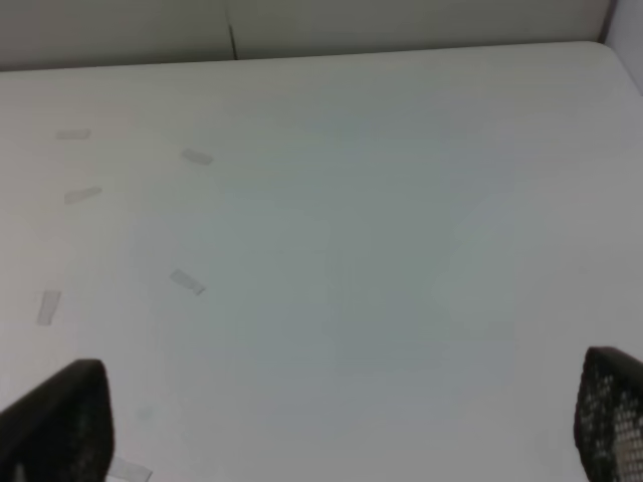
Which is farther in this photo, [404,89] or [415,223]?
[404,89]

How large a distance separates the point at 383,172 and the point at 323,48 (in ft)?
0.718

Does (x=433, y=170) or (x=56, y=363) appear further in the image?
(x=433, y=170)

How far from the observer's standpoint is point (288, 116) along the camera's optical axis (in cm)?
59.8

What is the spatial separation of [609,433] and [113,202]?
1.568ft

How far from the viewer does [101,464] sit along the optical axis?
10.5cm

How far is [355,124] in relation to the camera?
58.8cm

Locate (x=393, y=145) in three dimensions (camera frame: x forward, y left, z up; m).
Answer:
(0.566, -0.064, 0.089)

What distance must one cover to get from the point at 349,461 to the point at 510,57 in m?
0.477

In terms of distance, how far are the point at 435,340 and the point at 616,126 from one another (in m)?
0.308

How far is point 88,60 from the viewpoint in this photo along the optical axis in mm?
682

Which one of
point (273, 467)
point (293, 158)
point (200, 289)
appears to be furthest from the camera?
point (293, 158)

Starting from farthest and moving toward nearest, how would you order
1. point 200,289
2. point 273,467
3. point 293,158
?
point 293,158, point 200,289, point 273,467

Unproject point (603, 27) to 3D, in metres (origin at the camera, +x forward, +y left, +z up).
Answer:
(0.685, -0.310, 0.237)

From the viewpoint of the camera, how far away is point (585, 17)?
0.671 metres

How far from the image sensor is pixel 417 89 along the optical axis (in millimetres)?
624

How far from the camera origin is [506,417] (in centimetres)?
38.2

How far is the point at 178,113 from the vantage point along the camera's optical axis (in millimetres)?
603

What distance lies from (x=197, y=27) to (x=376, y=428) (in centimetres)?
47.8

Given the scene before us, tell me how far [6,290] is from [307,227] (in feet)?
0.758

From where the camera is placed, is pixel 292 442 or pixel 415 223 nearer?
pixel 292 442

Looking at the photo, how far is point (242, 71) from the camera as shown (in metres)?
0.652

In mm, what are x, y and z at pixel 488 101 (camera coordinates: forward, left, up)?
(607, -163, 138)
